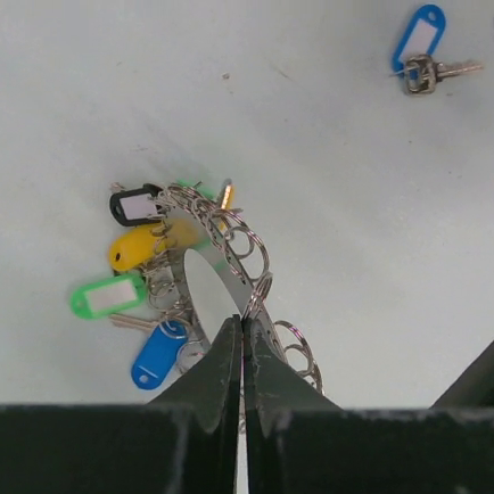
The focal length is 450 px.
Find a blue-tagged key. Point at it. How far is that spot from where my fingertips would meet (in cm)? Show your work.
Where the fingertips would meet: at (241, 329), depth: about 14.9 cm
Blue-tagged key: at (154, 363), depth: about 28.3 cm
Ahead = object depth - fingertip depth = 28.3 - 14.9 = 13.4 cm
Right of the fingertips: about -5.8 cm
Down from the fingertips: about 3.8 cm
Total distance = sqrt(ahead^2 + right^2 + down^2) = sqrt(13.4^2 + (-5.8)^2 + 3.8^2) = 15.1 cm
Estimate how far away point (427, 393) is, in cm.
30.1
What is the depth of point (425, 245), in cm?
29.4
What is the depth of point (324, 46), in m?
0.282
